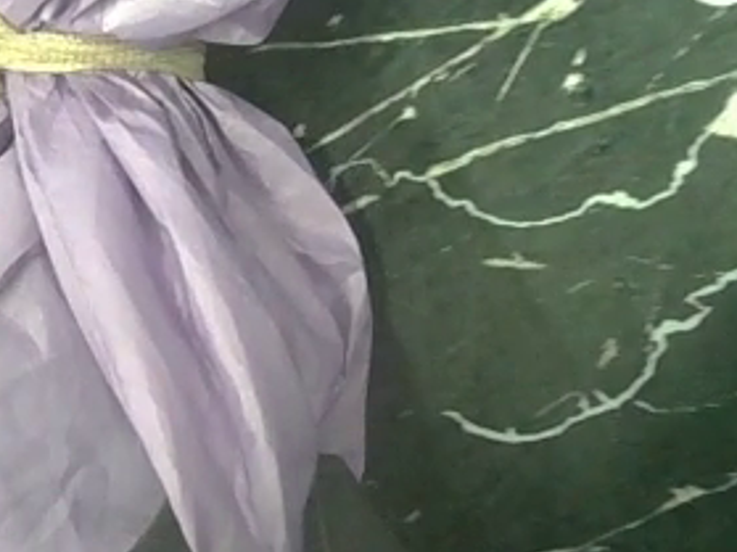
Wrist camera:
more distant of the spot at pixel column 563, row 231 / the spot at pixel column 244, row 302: the spot at pixel column 563, row 231
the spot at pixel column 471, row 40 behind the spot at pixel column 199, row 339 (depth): 34 mm
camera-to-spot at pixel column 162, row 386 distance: 113 mm
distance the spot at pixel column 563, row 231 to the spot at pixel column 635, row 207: 9 mm
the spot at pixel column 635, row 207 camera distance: 143 mm
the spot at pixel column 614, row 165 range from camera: 145 mm
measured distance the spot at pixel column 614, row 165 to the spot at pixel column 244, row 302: 53 mm
